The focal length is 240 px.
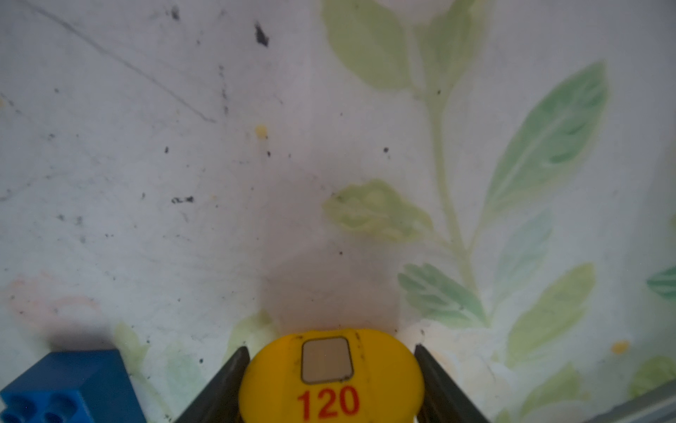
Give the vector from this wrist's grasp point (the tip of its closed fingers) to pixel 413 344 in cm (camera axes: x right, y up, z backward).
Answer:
(3.7, -0.3, -1.5)

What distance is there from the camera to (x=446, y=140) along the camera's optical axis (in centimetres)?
8.3

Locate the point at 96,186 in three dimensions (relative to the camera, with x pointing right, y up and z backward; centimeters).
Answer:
(-8.6, 1.2, -8.6)

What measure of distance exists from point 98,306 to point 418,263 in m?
0.138

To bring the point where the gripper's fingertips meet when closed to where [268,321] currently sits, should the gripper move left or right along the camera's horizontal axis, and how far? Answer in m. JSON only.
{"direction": "left", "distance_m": 0.029}

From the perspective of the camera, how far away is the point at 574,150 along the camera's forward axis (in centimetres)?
8.5

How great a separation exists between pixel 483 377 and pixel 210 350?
134 mm

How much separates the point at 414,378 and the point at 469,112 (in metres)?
0.084

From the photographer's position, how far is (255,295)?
10.1 centimetres

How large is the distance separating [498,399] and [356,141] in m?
0.142

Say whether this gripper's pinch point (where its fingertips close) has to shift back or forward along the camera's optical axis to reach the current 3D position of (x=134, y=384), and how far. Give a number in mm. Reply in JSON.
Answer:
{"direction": "forward", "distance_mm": 20}

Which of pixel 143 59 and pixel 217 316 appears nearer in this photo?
pixel 143 59

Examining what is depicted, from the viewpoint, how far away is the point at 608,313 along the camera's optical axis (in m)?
0.107

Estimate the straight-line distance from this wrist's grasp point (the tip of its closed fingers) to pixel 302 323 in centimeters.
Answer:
1.9

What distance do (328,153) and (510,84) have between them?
6.4 centimetres

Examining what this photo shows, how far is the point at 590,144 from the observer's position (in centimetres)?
8.4

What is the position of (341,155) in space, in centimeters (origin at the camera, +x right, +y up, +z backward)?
(0.3, 2.2, -8.4)

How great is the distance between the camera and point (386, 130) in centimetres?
8.2

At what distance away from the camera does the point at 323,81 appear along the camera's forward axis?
7.7cm

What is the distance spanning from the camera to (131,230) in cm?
9.1

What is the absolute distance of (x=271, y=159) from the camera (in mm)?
84

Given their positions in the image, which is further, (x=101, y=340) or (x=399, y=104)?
(x=101, y=340)

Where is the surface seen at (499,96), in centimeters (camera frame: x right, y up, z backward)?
(5.6, 3.9, -7.9)

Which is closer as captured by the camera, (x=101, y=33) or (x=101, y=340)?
(x=101, y=33)
